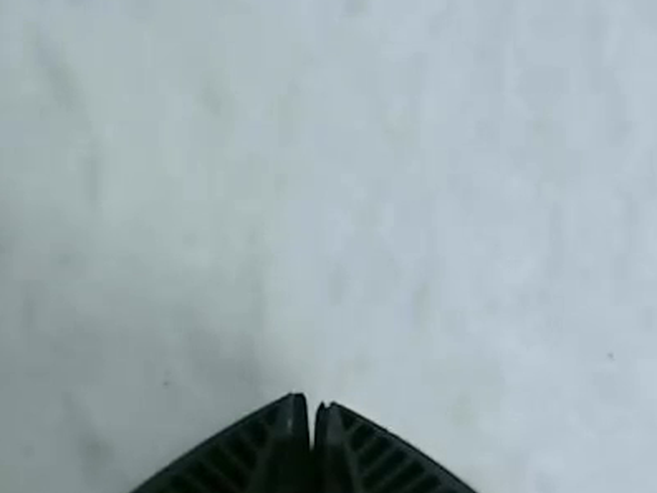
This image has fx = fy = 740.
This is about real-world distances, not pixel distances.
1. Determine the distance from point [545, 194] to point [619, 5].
38 millimetres
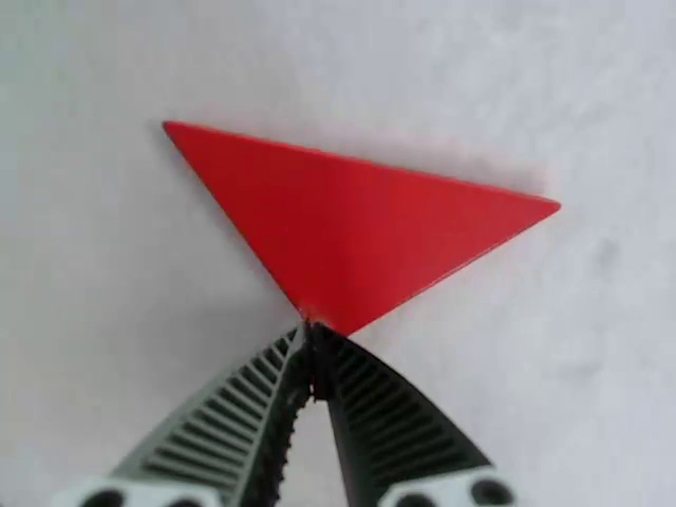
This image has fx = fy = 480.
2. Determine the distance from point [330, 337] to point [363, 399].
22 millimetres
